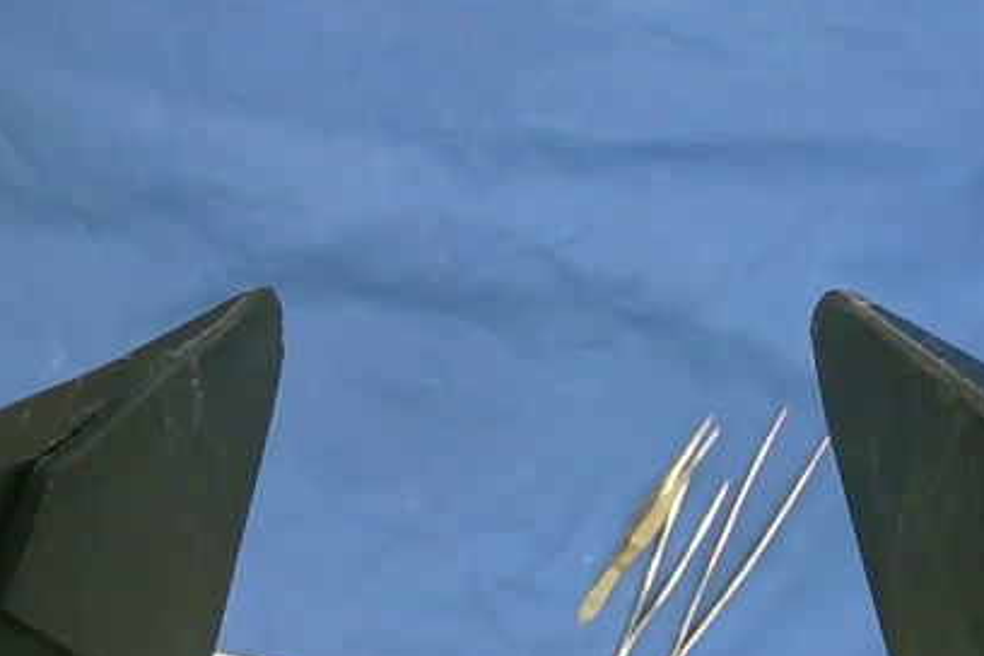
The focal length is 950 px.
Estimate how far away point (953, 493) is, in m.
0.10
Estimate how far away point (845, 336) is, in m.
0.14
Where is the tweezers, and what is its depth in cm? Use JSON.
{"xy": [666, 498], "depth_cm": 38.8}
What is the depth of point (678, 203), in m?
0.38
